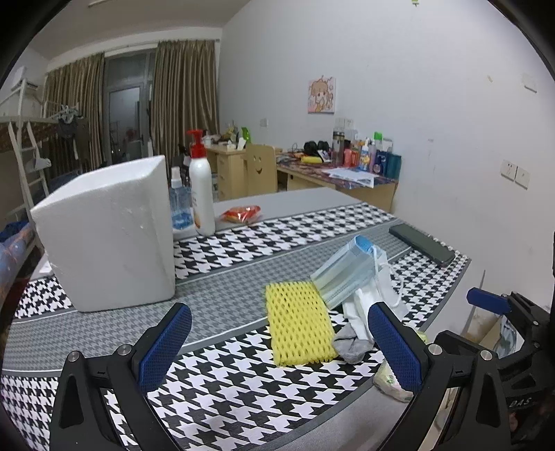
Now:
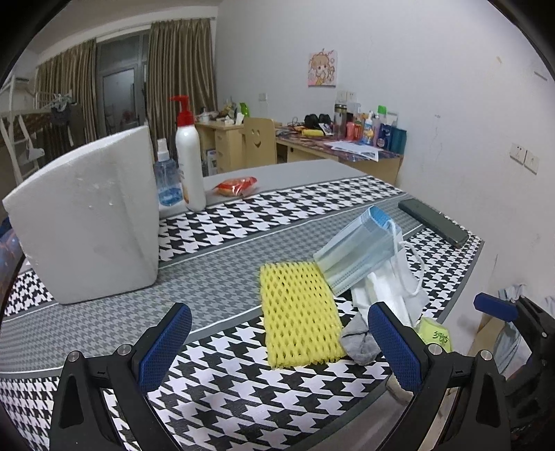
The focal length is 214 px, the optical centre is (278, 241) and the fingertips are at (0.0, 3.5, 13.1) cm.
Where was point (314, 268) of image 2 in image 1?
[311, 286]
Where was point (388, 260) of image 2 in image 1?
[372, 278]
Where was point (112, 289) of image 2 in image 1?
[133, 300]
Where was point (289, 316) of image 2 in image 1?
[290, 324]
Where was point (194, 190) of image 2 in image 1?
[205, 216]
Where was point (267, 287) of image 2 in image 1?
[272, 301]
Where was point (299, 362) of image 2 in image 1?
[299, 361]
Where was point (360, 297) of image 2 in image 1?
[349, 310]
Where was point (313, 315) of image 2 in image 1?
[310, 323]
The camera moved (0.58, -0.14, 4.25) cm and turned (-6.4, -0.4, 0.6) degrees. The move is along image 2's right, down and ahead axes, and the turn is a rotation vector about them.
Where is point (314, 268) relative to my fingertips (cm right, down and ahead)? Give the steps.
In image 1: (311, 286)
Lens distortion: small
Without the rotation = (311, 286) rotated by (6.4, 0.4, -0.6) degrees = (312, 261)
Parallax in y = 261 - 268 = -7 px, too small to triangulate
Estimated depth ≈ 21.7 cm
Right of the camera = (x - centre x) × depth / focal length = (314 - 278) × 21.7 / 214 = 3.7 cm
Down from the camera = (y - centre y) × depth / focal length = (268 - 241) × 21.7 / 214 = 2.7 cm
From the fingertips = (right, down, depth) - fingertips = (3.7, 2.7, 21.7) - (0.0, 3.5, 13.1) = (3.7, -0.8, 8.6) cm
If I closed now, would that point be between the fingertips? no
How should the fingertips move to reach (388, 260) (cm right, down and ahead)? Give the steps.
In image 1: (372, 278)
Lens distortion: too large to triangulate
Estimated depth ≈ 16.3 cm
Right of the camera ≈ 9.3 cm
Down from the camera ≈ 1.5 cm
From the fingertips = (right, down, depth) - fingertips = (9.3, 1.5, 16.3) - (0.0, 3.5, 13.1) = (9.3, -2.0, 3.2) cm
If I closed now, would that point be between the fingertips? no
